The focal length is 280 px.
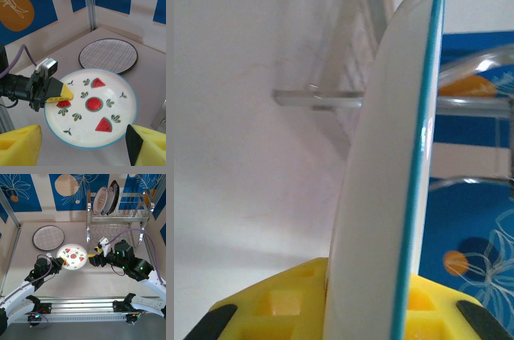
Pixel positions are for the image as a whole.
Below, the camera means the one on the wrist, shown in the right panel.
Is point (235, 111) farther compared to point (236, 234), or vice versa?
point (236, 234)

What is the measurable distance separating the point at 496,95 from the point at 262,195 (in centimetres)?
74.4

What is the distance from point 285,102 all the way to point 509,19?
0.52 m

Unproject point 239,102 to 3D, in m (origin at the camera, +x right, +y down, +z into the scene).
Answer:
(-0.103, -0.066, 0.272)

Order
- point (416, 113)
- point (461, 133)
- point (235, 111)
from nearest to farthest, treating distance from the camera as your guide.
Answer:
1. point (416, 113)
2. point (235, 111)
3. point (461, 133)

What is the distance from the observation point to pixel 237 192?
0.28m

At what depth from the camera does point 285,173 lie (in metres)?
0.37

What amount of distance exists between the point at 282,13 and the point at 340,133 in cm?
25.6

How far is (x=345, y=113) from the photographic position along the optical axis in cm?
45.7

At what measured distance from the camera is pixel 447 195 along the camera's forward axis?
2.598 feet

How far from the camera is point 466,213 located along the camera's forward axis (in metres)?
0.76

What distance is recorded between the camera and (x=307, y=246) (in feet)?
1.52

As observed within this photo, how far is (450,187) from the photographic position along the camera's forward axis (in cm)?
79.8

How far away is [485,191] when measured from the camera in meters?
0.77

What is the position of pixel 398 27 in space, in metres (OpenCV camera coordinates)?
(0.014, -0.038, 0.074)

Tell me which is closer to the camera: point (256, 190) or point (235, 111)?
point (235, 111)

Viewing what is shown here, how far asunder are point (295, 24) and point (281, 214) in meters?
0.25
